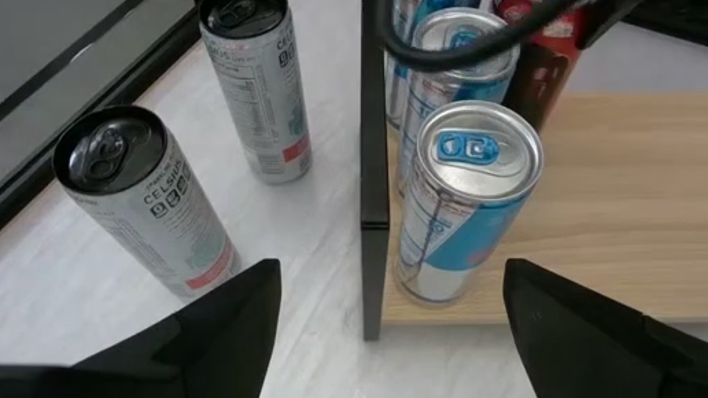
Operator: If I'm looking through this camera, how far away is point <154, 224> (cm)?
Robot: Close to 22 cm.
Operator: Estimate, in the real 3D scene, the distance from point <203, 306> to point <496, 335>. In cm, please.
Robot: I'd say 28 cm.
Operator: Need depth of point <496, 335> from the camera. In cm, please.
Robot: That's 32 cm.
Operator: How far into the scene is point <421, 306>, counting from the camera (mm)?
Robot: Looks like 282 mm.
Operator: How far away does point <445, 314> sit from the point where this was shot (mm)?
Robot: It's roughly 279 mm from the lens.
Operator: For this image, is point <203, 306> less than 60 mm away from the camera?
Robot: no
